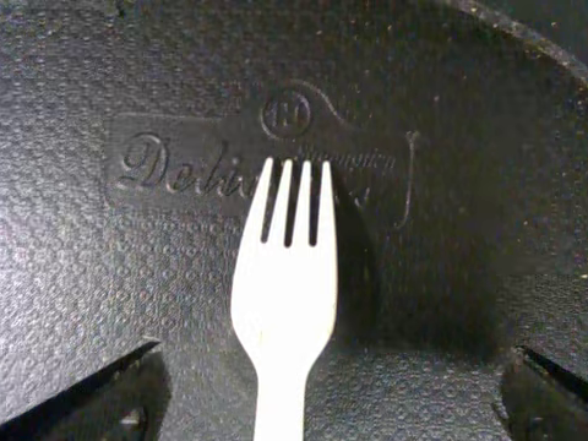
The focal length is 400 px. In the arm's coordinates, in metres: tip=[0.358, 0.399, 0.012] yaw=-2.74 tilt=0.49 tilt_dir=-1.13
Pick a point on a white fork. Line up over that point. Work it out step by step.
White fork: at (283, 298)
Going straight down, the gripper lands at: (336, 351)
Offset right in the image ≈ -0.013 m
Offset up in the image ≈ 0.015 m
Image right, in the arm's axes = (cos(yaw), sin(yaw)) = (cos(-2.74), sin(-2.74)) = (-0.920, -0.391)
Image up, in the arm's axes = (-sin(yaw), cos(yaw)) = (0.391, -0.920)
Move = offset right × image right + offset up × image up = -0.013 × (-0.920, -0.391) + 0.015 × (0.391, -0.920) = (0.018, -0.009) m
Goal = tip + move = (0.358, 0.399) + (0.018, -0.009) = (0.376, 0.390) m
Length of the move = √(0.018² + (-0.009)²) = 0.02012 m
Lined up to begin with (within 0.02 m)? 0.02012 ≥ 0.02, so no
